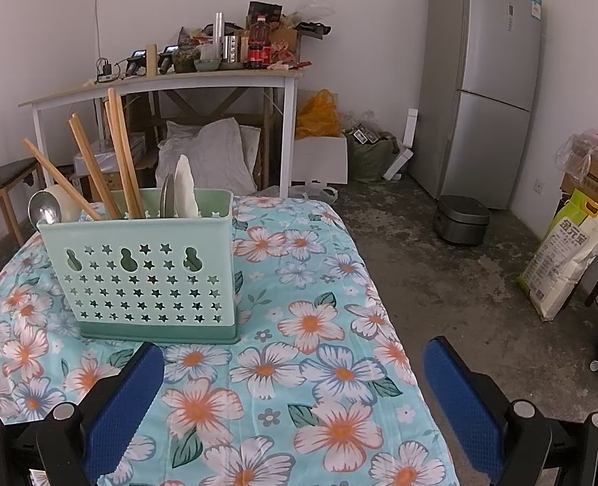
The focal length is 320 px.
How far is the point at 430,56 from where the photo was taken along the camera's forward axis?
1.797 meters

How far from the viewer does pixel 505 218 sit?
6.041ft

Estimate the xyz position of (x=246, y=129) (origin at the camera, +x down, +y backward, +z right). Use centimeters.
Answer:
(-59.3, -158.8, -27.3)

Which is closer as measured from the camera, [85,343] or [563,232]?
[85,343]

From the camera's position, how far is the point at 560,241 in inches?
39.07

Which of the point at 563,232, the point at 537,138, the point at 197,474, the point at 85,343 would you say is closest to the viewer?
the point at 197,474

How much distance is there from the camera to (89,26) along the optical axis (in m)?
1.663

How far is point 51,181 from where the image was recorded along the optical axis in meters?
1.120

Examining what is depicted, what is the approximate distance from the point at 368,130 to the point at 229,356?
1966mm

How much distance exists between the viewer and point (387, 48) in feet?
6.256

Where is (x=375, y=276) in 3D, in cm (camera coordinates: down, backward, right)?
(13.1, -125.9, 30.6)

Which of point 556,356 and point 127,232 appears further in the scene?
point 556,356

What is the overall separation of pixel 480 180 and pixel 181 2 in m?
2.403

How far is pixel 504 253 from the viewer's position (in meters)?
1.468

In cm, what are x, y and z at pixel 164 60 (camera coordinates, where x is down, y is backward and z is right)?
(-86.7, -123.6, -62.7)

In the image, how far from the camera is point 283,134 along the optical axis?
3.427 feet

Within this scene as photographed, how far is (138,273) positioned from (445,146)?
1.928 metres

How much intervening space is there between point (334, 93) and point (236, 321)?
208.1 centimetres

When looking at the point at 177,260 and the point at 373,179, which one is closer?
the point at 177,260

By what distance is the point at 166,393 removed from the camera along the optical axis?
241mm

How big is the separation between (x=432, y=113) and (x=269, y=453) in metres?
2.163

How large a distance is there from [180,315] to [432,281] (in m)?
1.171

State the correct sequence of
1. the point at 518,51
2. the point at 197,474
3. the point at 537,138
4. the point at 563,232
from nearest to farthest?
1. the point at 197,474
2. the point at 563,232
3. the point at 518,51
4. the point at 537,138
